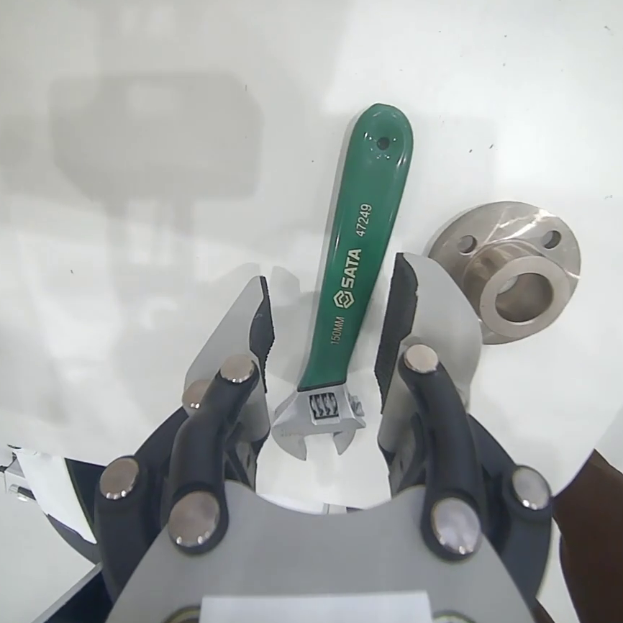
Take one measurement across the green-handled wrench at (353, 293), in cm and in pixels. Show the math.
True size ≈ 13.2 cm
Opposite edges: (315, 434), (402, 114)
Size in the image = √((402 - 315)² + (434 - 114)²) = 332 px
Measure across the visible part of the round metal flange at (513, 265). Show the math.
True size ≈ 4.8 cm
Opposite edges: (477, 207), (550, 323)
Size in the image = √((550 - 477)² + (323 - 207)²) = 137 px
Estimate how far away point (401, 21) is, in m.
0.10
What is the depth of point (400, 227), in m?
0.13
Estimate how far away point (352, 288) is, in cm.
13.2
